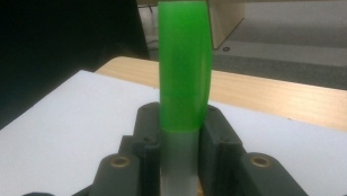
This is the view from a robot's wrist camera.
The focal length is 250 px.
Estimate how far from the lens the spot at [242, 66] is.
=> 147.4 cm.
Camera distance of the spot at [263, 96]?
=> 35.9 cm.
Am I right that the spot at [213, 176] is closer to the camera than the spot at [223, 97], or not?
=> Yes.
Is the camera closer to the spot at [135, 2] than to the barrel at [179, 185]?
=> No.
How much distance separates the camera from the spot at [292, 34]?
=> 165.4 cm.
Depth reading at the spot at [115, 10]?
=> 108.1 cm.
